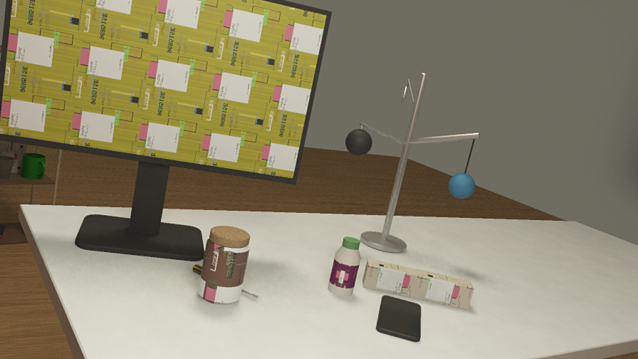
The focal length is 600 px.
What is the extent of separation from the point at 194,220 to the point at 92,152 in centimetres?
29.8

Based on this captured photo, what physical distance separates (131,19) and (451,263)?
84.7 centimetres

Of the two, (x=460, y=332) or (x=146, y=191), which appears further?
(x=146, y=191)

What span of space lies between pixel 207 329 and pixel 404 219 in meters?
0.939

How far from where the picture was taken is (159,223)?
110.7 centimetres

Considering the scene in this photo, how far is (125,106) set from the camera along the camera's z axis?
1.032 meters

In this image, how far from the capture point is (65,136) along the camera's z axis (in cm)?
102.1

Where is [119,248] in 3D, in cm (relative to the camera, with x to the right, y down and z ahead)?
(-33.8, 11.6, 101.1)

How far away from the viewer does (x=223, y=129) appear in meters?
1.082

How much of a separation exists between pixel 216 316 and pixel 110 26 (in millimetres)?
511

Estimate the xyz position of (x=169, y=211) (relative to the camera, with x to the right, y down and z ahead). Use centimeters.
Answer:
(-32.3, 7.0, 129.4)

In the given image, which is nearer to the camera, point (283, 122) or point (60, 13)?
point (60, 13)

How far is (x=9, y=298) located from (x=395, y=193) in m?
1.436

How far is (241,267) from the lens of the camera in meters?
0.901

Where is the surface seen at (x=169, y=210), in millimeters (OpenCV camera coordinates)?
(-327, 68, 1303)

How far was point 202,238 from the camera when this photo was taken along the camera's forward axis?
1.175 m

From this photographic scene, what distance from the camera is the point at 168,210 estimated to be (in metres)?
1.302

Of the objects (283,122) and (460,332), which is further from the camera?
(283,122)

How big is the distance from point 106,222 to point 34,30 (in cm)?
36.1

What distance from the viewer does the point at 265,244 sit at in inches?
47.92

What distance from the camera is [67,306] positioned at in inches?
31.58
